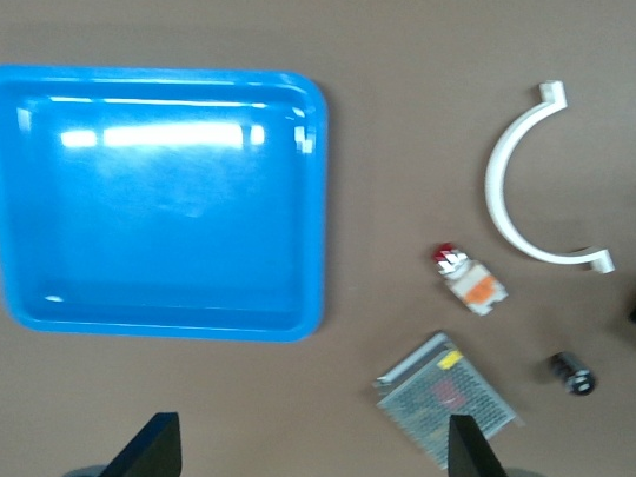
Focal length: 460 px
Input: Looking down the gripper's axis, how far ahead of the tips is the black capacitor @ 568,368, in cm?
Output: 30.7
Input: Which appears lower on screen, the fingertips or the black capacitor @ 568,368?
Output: The fingertips.
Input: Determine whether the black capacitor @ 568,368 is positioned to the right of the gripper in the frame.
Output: Yes.
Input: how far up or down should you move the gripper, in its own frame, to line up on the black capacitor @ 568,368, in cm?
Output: 7.1 down
